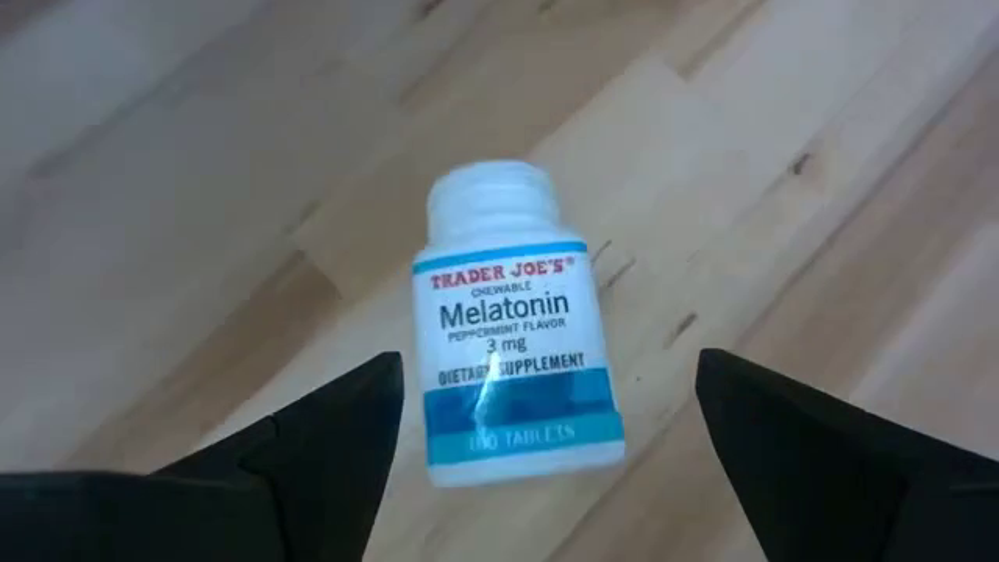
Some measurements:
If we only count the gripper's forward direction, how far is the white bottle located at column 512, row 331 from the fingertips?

17 millimeters

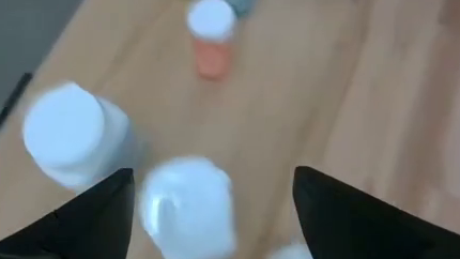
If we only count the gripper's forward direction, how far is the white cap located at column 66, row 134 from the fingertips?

47 millimeters

